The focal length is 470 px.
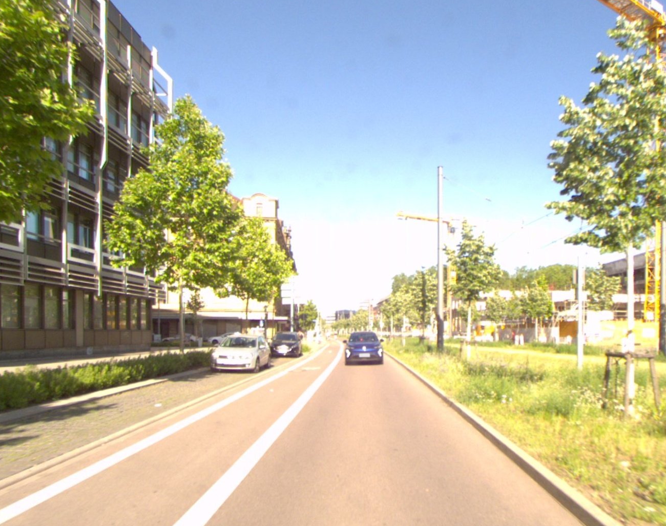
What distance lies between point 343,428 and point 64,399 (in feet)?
22.1

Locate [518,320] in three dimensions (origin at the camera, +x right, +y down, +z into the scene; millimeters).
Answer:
(29234, 8989, 70023)

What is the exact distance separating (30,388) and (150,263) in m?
9.65

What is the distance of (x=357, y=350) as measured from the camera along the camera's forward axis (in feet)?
68.4

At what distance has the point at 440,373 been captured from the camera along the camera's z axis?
14.1m

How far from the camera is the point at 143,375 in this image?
552 inches

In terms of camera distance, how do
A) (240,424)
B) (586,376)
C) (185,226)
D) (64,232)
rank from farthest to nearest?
(64,232), (185,226), (586,376), (240,424)

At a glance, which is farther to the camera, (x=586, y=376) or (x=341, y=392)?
(x=341, y=392)

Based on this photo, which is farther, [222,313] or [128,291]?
[222,313]

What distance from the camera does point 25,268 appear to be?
20821 millimetres

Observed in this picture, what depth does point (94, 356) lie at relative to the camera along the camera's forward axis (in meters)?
25.3

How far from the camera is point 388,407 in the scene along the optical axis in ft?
31.6

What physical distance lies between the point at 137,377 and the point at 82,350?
14175mm

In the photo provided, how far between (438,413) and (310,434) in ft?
9.44

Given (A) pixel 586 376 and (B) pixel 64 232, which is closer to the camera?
(A) pixel 586 376

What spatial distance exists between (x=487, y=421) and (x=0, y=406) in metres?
8.79

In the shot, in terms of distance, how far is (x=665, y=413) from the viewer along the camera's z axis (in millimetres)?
7741

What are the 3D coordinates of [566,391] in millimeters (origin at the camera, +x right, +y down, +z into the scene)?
(4769, 2567, 8843)

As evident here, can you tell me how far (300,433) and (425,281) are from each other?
22.0 meters

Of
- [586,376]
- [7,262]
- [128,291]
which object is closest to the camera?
[586,376]

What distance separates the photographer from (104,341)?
1095 inches

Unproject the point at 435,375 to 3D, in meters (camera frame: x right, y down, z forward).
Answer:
(3.36, 3.60, 14.42)

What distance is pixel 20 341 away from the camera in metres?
21.5
